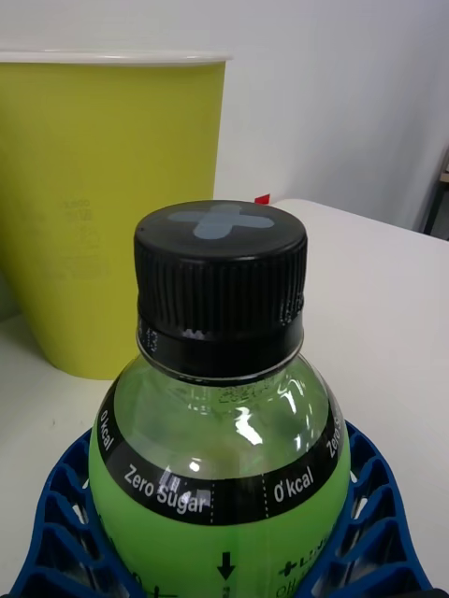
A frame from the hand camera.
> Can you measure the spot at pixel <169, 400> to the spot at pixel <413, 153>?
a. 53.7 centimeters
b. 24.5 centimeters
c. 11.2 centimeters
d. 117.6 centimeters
d. 117.6 centimeters
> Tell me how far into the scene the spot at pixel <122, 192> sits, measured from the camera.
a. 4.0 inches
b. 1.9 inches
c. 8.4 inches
c. 8.4 inches
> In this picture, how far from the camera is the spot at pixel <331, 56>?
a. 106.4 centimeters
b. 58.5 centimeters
b. 58.5 centimeters
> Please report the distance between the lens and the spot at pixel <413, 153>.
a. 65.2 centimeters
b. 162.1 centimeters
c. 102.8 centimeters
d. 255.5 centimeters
c. 102.8 centimeters
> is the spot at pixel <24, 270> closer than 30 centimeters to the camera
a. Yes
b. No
a. Yes
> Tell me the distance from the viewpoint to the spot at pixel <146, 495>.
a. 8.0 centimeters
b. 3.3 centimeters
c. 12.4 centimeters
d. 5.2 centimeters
a. 8.0 centimeters
